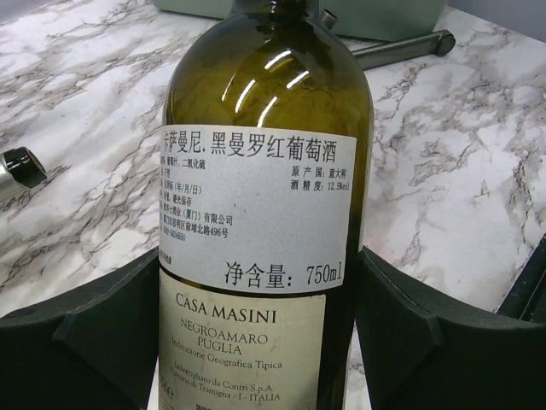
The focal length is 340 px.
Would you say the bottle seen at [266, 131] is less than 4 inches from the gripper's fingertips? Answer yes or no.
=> yes
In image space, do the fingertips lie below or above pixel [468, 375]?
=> above
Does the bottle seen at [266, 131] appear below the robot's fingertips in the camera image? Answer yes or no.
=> no
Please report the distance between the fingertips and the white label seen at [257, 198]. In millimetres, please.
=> 62
